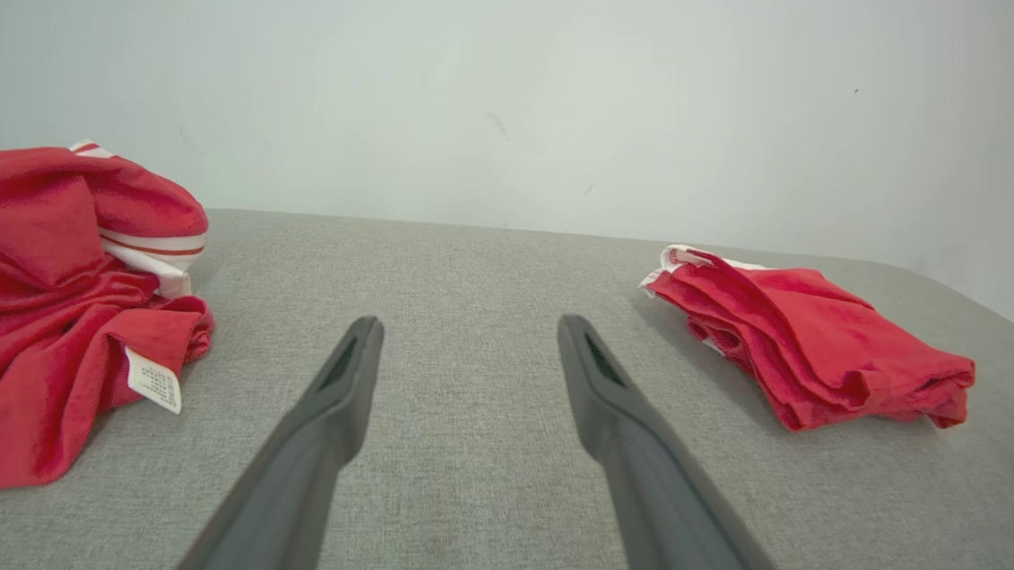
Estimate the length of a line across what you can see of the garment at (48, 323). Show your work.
Actual size ≈ 14.7 cm
Edge pixels: (46, 147), (50, 481)
Size in the image = √((50 - 46)² + (481 - 147)²) = 334 px
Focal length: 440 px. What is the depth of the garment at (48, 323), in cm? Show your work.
Distance from the camera = focal length · actual size / size in the image = 440 · 14.7 / 334 = 19.4 cm
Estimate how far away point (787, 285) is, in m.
0.296
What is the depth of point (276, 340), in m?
0.261
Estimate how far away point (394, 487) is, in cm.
19.3
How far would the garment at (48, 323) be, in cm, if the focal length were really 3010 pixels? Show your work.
Distance from the camera = focal length · actual size / size in the image = 3010 · 14.7 / 334 = 132.5 cm
